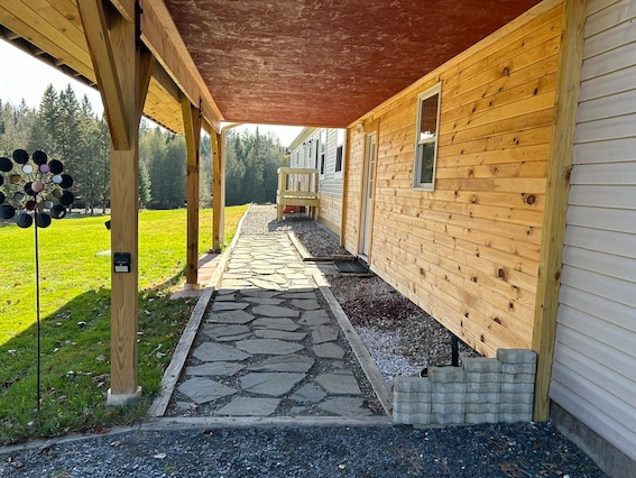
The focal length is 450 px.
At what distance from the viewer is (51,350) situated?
4031 millimetres

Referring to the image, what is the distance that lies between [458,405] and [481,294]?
4.03 ft

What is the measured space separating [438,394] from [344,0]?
8.33ft

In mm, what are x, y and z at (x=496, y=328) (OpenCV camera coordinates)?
(1391, 697, 3550)

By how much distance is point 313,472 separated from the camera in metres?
2.31

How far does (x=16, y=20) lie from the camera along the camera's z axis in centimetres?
316

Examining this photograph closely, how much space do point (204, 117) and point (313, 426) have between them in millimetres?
5092

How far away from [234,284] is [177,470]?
4320mm

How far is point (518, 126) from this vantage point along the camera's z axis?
10.9 feet

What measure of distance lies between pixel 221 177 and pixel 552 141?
7222mm

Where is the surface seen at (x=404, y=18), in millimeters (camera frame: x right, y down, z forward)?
(597, -1526, 3196)

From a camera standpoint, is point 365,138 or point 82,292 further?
point 365,138

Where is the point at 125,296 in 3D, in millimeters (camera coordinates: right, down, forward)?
(-1214, 364, 2828)

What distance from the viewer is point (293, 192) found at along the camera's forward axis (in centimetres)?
1560

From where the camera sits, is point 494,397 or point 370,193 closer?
point 494,397

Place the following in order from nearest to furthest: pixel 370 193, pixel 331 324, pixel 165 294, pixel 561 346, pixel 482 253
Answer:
pixel 561 346, pixel 482 253, pixel 331 324, pixel 165 294, pixel 370 193

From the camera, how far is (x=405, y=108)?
6.05 meters

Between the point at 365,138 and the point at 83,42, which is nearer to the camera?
the point at 83,42

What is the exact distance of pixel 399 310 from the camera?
5372 millimetres

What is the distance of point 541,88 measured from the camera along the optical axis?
121 inches

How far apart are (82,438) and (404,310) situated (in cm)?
369

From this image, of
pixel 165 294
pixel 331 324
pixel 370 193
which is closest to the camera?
pixel 331 324

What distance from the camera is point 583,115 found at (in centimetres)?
263
